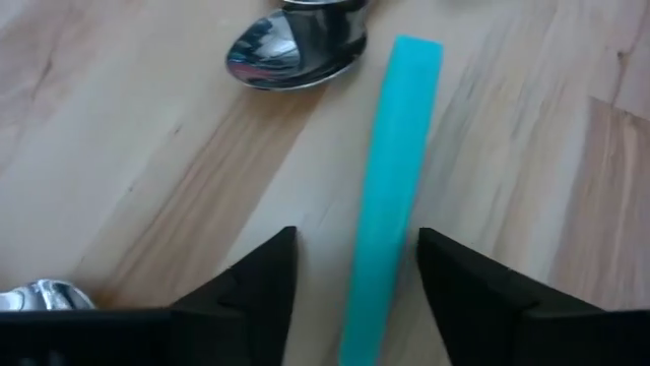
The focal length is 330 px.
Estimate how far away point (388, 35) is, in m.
0.115
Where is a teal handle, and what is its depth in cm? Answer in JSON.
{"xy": [402, 118], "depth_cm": 10.4}
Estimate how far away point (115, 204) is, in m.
0.105
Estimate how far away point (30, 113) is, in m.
0.112
